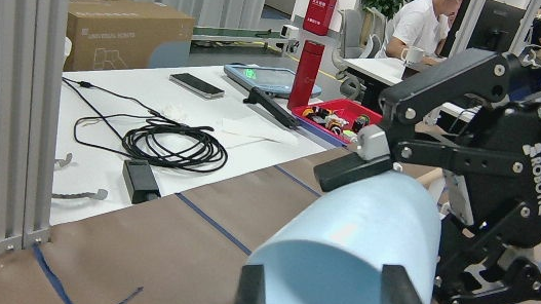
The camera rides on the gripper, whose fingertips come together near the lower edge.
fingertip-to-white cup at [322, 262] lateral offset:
Left 0.001m.
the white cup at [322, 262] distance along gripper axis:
0.036m.
